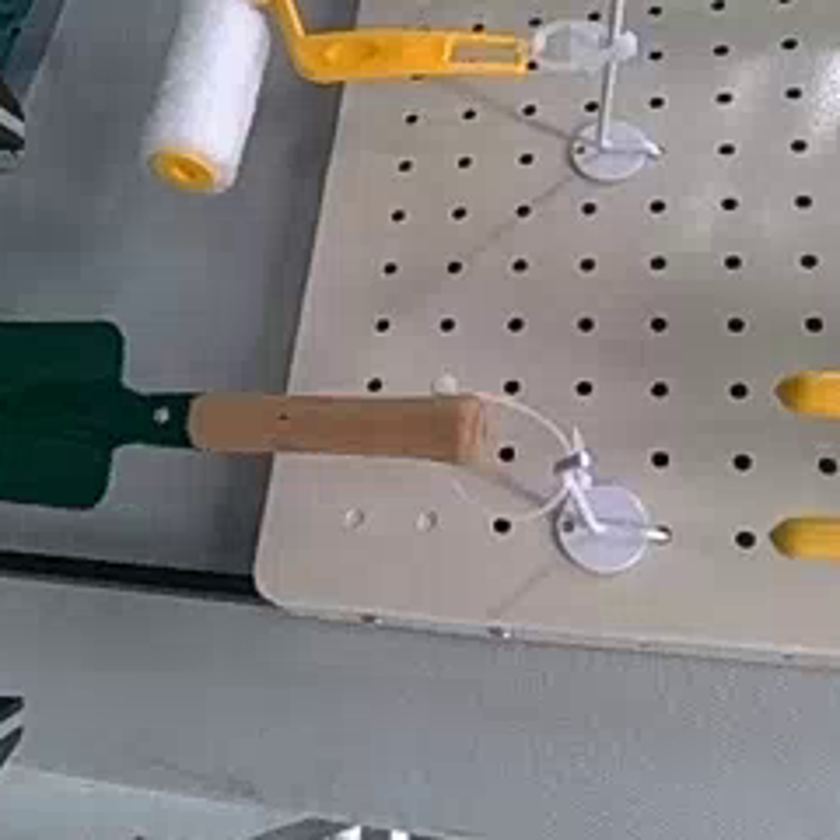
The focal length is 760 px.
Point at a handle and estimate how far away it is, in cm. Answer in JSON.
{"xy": [432, 428], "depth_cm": 20.7}
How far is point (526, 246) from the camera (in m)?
0.333
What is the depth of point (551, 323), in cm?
31.8
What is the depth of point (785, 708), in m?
0.276
